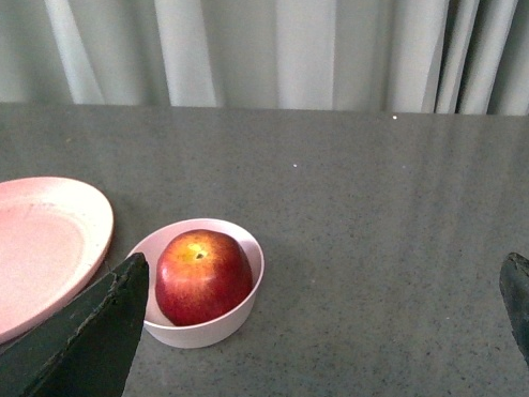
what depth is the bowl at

33.9 cm

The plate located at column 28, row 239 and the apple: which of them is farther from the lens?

the plate

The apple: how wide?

8.0 cm

